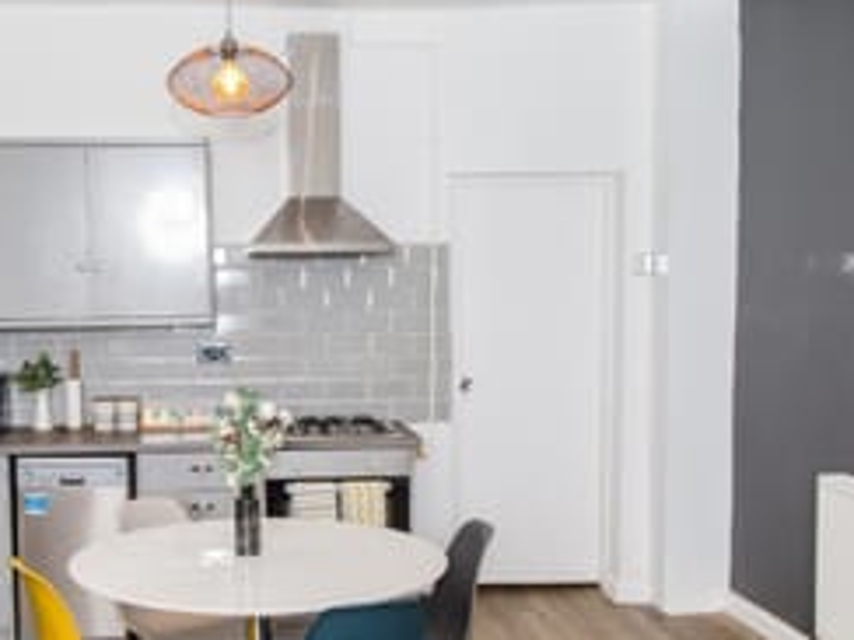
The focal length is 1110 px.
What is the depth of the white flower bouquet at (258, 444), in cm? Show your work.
Edges: (236, 388), (236, 489)
Physical size ≈ 30.6 cm
Apparent size = 489 - 388 = 101 px
Depth = focal length × physical size / apparent size = 1110 × 30.6 / 101 = 336.3 cm
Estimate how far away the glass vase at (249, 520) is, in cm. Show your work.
Edges: (247, 483), (247, 556)
Physical size ≈ 22.7 cm
Apparent size = 556 - 483 = 73 px
Depth = focal length × physical size / apparent size = 1110 × 22.7 / 73 = 345.2 cm
